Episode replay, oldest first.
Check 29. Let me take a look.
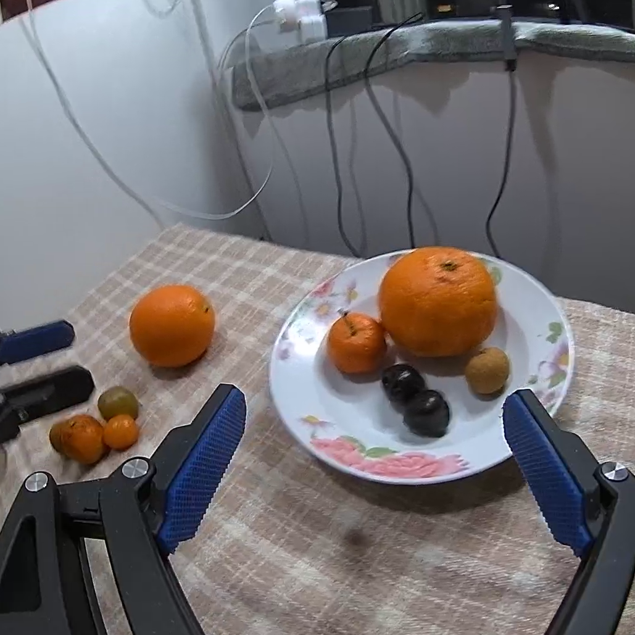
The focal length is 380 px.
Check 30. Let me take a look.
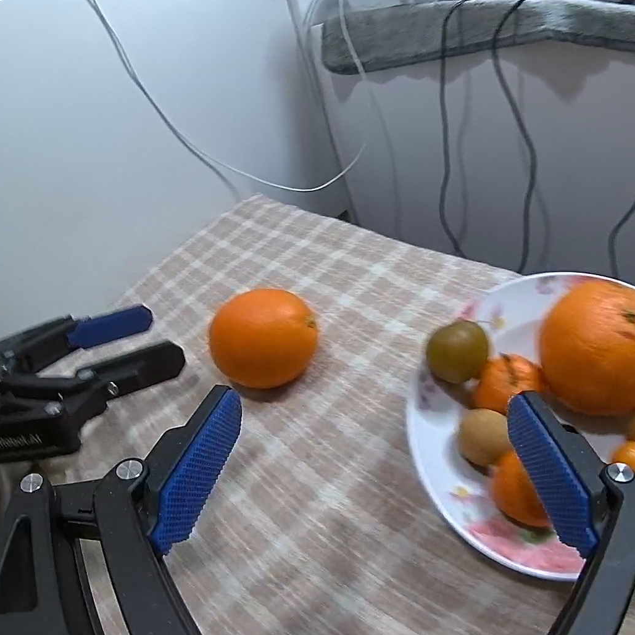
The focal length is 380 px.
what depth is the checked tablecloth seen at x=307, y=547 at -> The distance between the lens and the checked tablecloth seen at x=307, y=547 is 16.2cm.
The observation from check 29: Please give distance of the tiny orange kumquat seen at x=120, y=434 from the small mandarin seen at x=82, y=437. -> From the tiny orange kumquat seen at x=120, y=434 to the small mandarin seen at x=82, y=437 it is 3.1cm.
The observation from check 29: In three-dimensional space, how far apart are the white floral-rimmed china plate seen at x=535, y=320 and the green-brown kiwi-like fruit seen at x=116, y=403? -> Taking depth into account, the white floral-rimmed china plate seen at x=535, y=320 and the green-brown kiwi-like fruit seen at x=116, y=403 are 29.8cm apart.
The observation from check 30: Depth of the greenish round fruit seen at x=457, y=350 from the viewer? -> The greenish round fruit seen at x=457, y=350 appears at a camera distance of 17.6cm.
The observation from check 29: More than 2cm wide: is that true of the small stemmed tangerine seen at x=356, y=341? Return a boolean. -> true
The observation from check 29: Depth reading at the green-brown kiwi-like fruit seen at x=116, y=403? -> By my estimate, the green-brown kiwi-like fruit seen at x=116, y=403 is 22.8cm from the camera.
